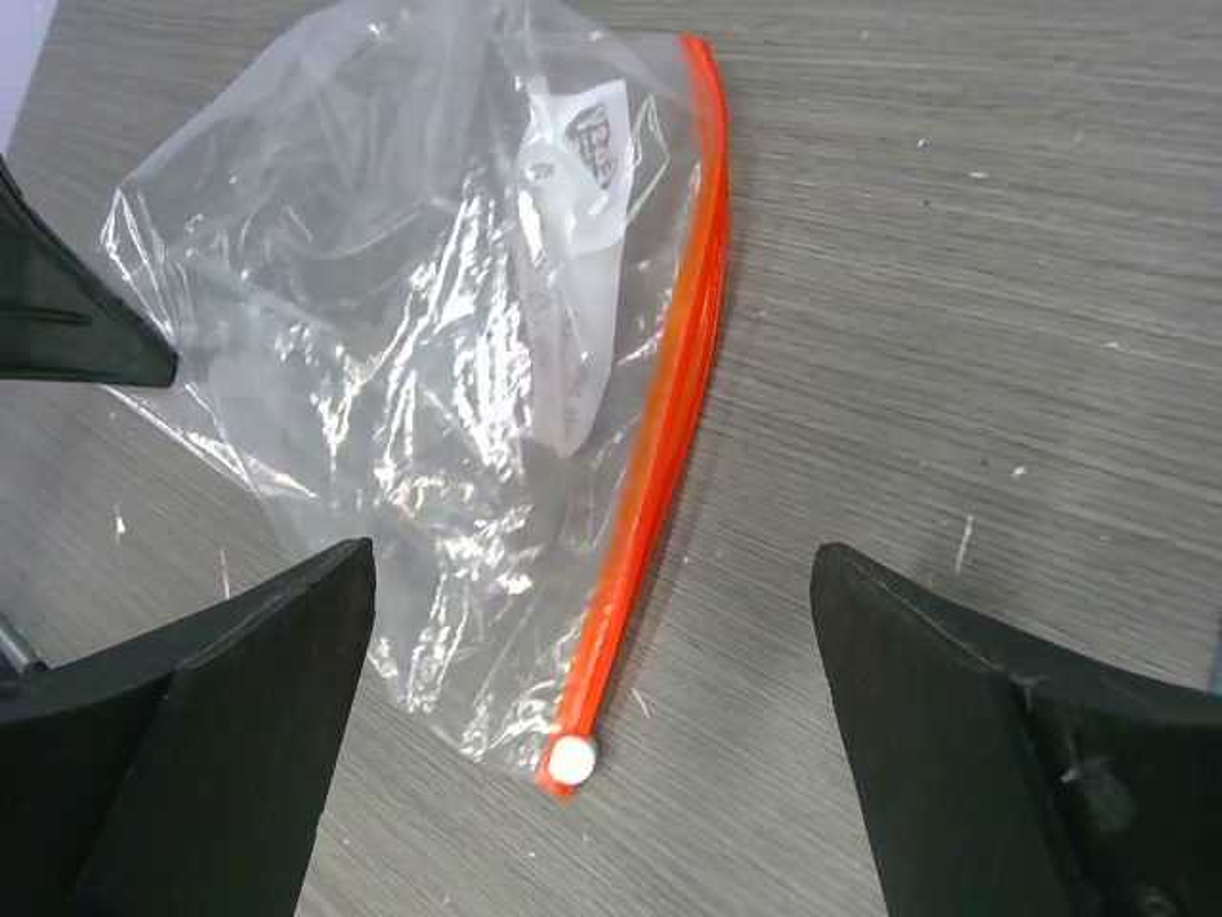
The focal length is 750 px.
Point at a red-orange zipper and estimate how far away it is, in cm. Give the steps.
Position in the image: (684, 358)
Endpoints: (595, 721), (720, 80)
Size in the image = √((720 − 595)² + (721 − 80)²) = 653 px
Physical size ≈ 22.9 cm
Distance from the camera = focal length × physical size ÷ size in the image = 750 × 22.9 ÷ 653 = 26.3 cm
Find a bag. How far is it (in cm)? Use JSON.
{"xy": [426, 256], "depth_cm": 33.0}
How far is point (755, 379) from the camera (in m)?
0.250
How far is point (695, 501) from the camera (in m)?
0.254
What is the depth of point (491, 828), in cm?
27.5
